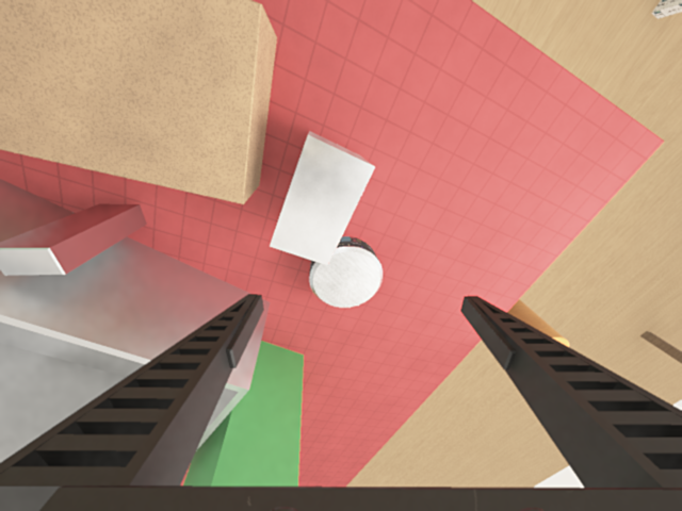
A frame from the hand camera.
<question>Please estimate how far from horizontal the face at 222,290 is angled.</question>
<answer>90 deg.</answer>
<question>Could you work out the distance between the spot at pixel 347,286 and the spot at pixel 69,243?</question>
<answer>0.234 meters.</answer>
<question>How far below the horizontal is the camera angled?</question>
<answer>60 deg.</answer>
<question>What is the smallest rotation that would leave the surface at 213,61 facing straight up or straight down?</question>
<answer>0 deg.</answer>
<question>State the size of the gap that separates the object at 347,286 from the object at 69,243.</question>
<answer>0.177 meters.</answer>
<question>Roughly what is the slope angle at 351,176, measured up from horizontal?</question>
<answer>0 deg.</answer>
